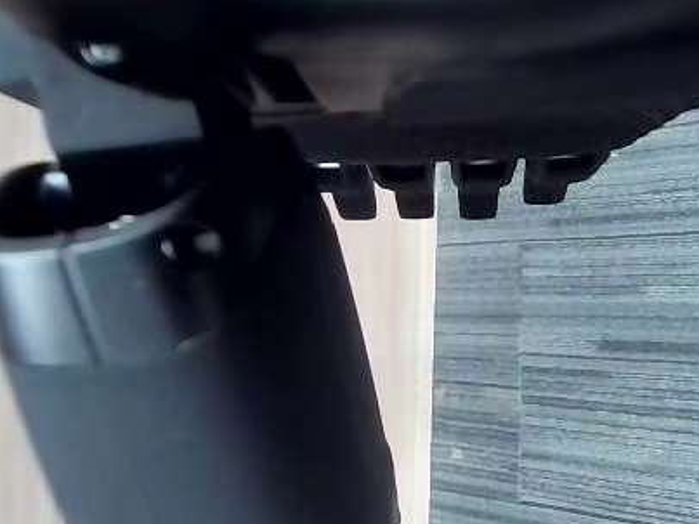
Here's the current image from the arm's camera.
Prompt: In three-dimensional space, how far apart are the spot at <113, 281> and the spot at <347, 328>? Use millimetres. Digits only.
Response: 29

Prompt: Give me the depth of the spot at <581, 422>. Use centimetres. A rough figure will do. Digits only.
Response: 56

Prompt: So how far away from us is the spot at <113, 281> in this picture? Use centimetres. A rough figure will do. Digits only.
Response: 5

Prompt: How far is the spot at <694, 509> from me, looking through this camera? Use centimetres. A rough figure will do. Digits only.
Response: 49

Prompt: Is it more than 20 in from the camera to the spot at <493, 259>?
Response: Yes.

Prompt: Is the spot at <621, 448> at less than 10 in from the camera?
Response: No.

